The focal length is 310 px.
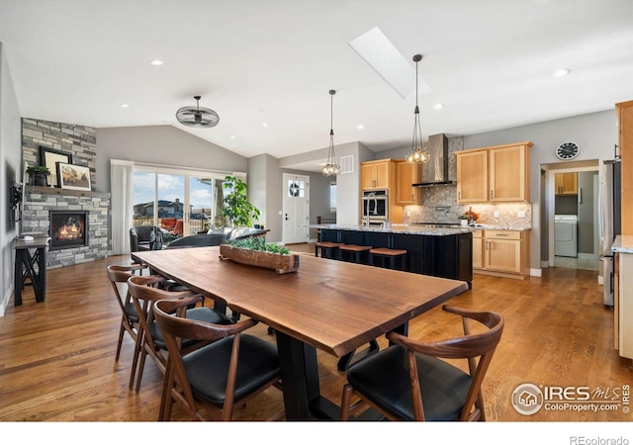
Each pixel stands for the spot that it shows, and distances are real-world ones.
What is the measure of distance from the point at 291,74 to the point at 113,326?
12.3 ft

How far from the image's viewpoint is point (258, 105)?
5668 mm

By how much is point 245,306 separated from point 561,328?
3.10 metres

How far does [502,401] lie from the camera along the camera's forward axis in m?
1.76

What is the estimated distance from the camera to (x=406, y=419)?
105 cm

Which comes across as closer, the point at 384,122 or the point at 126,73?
the point at 126,73

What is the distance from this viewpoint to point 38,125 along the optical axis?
5.67m

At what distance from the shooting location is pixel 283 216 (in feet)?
30.3

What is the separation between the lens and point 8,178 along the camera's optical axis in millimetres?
3721

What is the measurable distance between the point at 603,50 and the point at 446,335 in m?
3.51

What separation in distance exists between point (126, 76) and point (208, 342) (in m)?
4.04

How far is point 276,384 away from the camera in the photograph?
4.58 ft

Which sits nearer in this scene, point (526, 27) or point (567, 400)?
point (567, 400)

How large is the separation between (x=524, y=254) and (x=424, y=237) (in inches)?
89.7

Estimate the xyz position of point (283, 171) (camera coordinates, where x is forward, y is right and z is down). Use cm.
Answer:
(920, -100, -153)

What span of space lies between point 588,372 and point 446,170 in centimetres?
482

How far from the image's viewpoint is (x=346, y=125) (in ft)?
20.5

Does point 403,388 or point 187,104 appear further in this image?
point 187,104

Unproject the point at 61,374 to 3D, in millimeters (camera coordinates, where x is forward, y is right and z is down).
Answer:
(2041, -1699, 1013)

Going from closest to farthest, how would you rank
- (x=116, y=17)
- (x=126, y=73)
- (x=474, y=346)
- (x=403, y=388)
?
(x=474, y=346)
(x=403, y=388)
(x=116, y=17)
(x=126, y=73)

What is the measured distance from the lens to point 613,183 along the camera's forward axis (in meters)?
3.56

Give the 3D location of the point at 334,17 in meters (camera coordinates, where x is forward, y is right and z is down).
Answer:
(3.03, 0.18, -2.03)

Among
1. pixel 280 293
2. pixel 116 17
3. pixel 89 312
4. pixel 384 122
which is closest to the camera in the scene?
pixel 280 293
